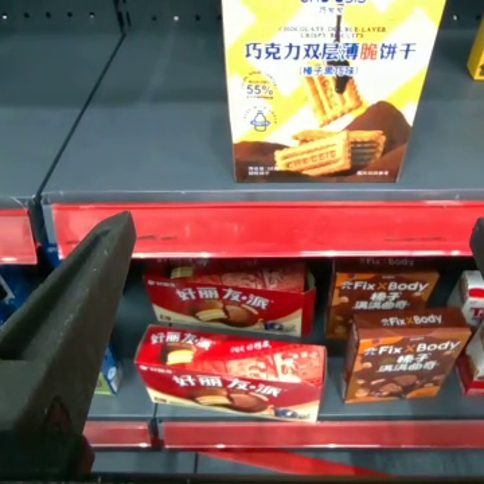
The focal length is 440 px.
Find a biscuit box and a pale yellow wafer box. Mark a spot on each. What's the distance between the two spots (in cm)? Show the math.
Biscuit box: at (252, 377), depth ≈ 50.6 cm
Pale yellow wafer box: at (326, 55), depth ≈ 22.8 cm
Gap across the image ≈ 25.9 cm
Depth gap = 50.6 - 22.8 = 27.8 cm
Distance = sqrt(gap across the image^2 + depth gap^2) = sqrt(25.9^2 + 27.8^2) = 38.0 cm
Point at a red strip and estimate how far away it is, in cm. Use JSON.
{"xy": [281, 459], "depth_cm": 60.3}
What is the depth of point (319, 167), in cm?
27.7
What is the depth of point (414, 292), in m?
0.543
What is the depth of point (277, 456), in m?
0.605
